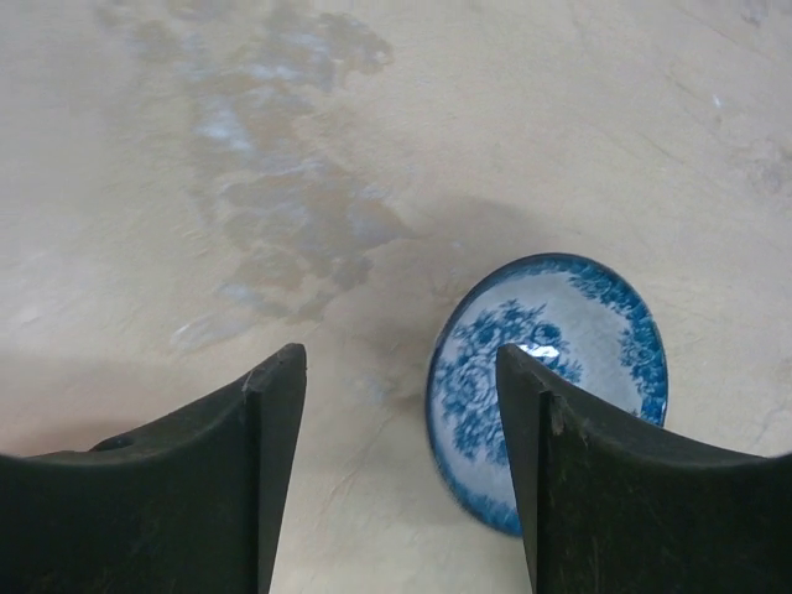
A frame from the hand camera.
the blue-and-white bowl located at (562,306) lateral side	Right
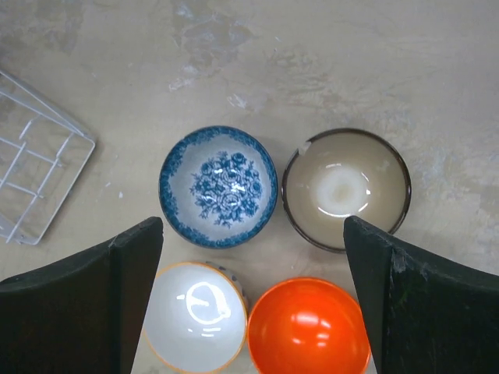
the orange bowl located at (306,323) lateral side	Right
